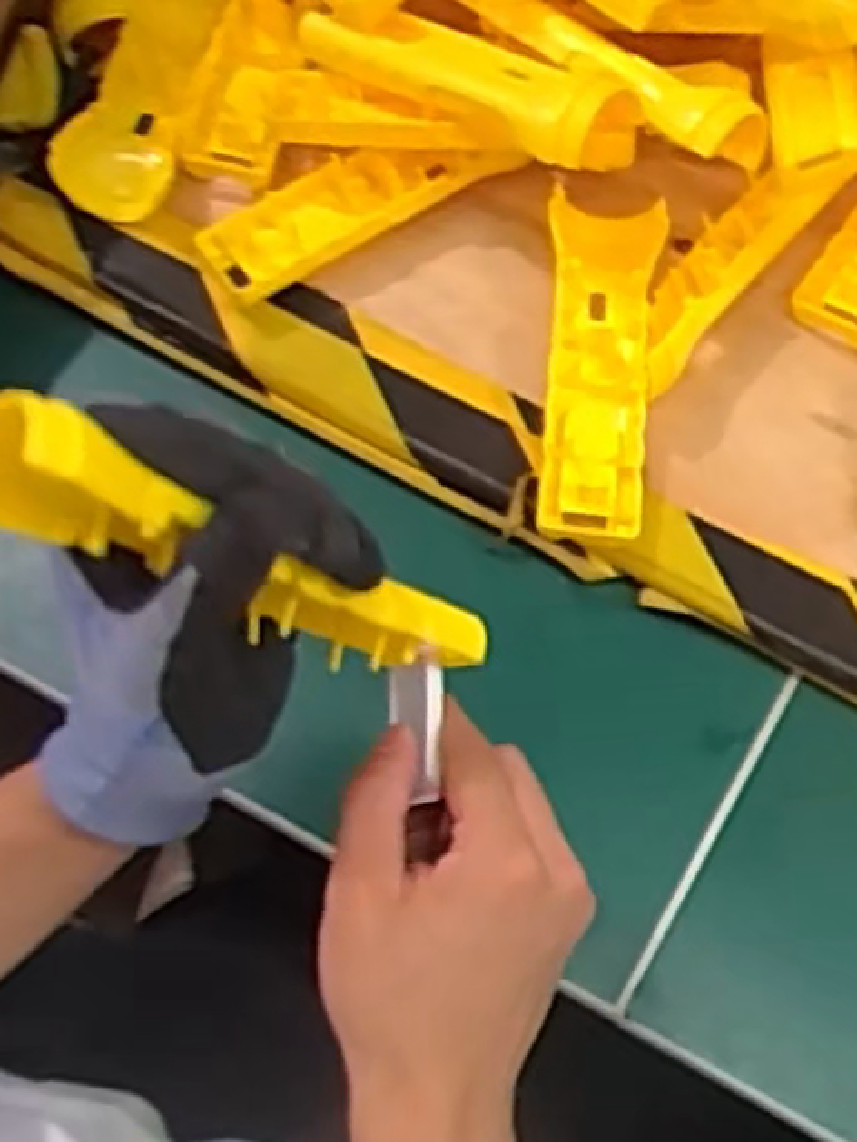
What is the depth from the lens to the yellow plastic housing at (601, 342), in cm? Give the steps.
Opposite edges: (608, 216), (595, 544)
Actual size across the view: about 14.3 cm
Size in pixels = sqrt((608 - 595)^2 + (544 - 216)^2) = 328 px
Focal length: about 1330 px
Depth = focal length * actual size / size in pixels = 1330 * 14.3 / 328 = 58.0 cm
